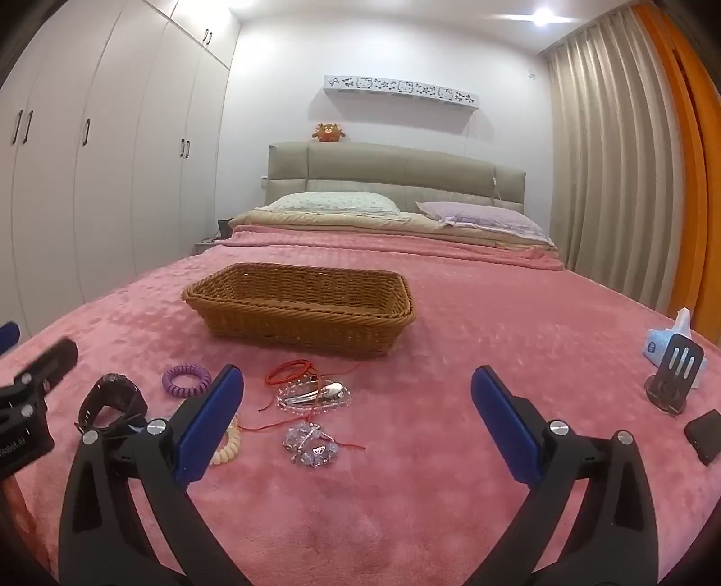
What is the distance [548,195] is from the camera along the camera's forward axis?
191.1 centimetres

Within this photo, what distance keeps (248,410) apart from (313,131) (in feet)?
6.819

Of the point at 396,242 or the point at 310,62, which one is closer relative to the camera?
the point at 396,242

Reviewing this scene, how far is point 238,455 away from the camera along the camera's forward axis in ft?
0.531

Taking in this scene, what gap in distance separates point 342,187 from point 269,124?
0.847m

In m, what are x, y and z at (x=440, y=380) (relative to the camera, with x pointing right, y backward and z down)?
(0.085, -0.273, 0.092)

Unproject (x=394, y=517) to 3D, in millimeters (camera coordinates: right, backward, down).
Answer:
(21, -127, 136)

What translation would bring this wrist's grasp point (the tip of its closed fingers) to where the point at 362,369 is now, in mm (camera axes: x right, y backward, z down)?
(2, -160, 45)

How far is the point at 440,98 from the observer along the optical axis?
1.625 m

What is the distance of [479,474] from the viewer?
0.156 meters

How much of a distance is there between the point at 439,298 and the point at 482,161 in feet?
5.639

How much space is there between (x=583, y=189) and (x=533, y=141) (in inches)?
24.30

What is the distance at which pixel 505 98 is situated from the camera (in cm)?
166.7

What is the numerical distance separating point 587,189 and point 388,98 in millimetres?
1666

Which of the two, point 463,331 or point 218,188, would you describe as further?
point 218,188

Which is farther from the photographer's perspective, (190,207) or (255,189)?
(255,189)

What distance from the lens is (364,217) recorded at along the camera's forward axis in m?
1.265

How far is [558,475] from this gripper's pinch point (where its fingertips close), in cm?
9.9

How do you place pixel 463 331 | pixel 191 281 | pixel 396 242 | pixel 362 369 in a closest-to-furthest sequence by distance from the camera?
pixel 362 369, pixel 463 331, pixel 191 281, pixel 396 242

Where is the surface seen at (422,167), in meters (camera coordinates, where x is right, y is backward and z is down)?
(0.426, -1.708, -0.842)

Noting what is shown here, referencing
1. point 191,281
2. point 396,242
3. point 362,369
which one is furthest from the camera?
point 396,242

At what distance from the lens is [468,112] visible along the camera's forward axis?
68.19 inches

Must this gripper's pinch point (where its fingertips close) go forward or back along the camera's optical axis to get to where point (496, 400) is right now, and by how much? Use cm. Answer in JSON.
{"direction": "back", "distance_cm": 4.4}

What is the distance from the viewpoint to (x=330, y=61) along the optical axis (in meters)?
1.613

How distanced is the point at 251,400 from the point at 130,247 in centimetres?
143.3

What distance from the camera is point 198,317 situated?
0.371 m

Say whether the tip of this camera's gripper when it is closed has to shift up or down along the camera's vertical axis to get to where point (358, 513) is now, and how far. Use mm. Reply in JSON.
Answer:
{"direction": "down", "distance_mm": 97}
